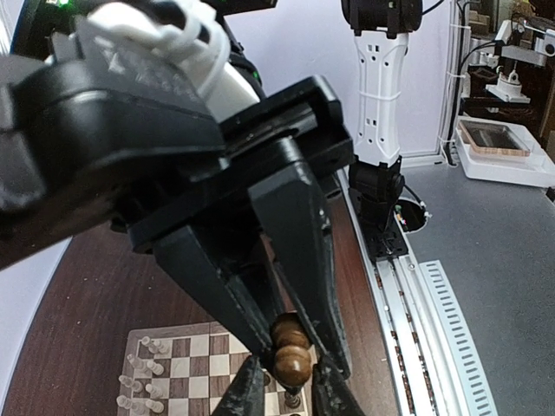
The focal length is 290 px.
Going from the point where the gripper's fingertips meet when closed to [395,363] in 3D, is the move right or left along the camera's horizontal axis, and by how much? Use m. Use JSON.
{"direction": "right", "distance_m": 0.147}

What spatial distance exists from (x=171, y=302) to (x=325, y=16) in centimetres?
60.5

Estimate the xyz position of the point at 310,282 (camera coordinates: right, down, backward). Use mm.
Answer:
(8, 21, -91)

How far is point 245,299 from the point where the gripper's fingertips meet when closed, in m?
0.03

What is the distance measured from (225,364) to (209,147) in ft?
1.21

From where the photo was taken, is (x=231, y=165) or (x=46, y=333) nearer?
(x=231, y=165)

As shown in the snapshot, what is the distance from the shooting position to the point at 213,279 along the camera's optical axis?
0.308ft

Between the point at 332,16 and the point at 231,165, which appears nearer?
the point at 231,165

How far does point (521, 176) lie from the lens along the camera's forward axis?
53.3cm

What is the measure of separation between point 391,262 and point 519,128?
25.29 inches

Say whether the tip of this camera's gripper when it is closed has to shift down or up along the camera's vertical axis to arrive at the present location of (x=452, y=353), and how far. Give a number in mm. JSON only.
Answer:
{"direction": "down", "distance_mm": 136}

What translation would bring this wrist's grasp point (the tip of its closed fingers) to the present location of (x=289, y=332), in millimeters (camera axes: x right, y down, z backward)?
(0, -13, -2)

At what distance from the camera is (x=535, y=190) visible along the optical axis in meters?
0.53

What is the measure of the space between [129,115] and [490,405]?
1.463 ft

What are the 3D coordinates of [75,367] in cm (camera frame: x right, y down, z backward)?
(-36.9, 26.6, -37.3)

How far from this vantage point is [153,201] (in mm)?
98

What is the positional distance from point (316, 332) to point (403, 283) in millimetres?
384

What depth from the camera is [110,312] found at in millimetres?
457

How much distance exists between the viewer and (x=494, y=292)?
0.38 metres

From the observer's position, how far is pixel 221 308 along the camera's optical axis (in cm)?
9.6

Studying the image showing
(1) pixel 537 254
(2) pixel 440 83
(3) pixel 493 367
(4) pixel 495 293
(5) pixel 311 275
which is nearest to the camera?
(5) pixel 311 275

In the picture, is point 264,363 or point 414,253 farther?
point 414,253

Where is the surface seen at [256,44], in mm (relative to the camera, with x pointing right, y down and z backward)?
(-59, -341, -513)

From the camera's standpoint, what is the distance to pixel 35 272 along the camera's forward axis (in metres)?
0.52

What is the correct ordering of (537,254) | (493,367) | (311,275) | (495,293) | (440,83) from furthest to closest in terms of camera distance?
(440,83), (537,254), (495,293), (493,367), (311,275)

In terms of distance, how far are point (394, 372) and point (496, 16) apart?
18.468 feet

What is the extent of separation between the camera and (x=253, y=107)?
3.56 inches
